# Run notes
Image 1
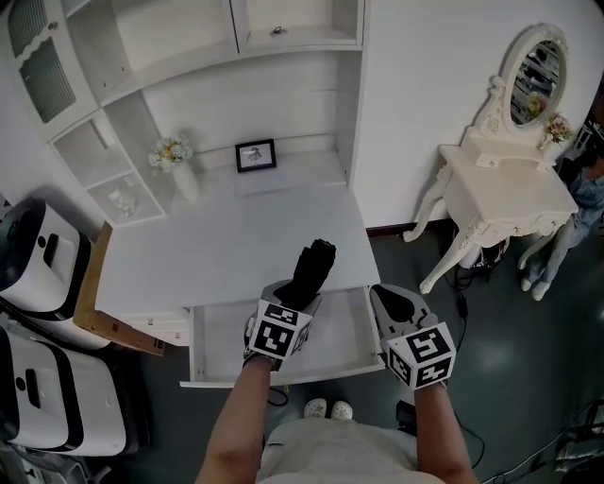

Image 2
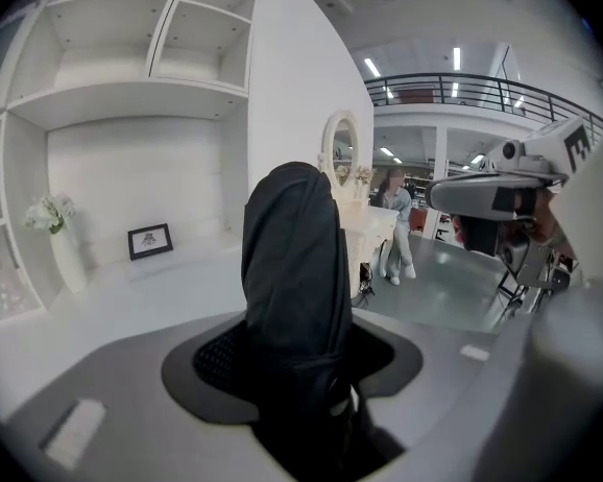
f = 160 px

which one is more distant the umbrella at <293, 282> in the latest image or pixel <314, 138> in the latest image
Farther: pixel <314, 138> in the latest image
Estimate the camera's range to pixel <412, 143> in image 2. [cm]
Somewhere near 417.1 centimeters.
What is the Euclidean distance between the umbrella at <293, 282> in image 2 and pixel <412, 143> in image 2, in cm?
I'd say 647.6 centimeters.
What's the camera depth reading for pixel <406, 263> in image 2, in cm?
I'd say 138.1 centimeters.
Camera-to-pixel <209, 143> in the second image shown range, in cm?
Looks like 51.2 centimeters.
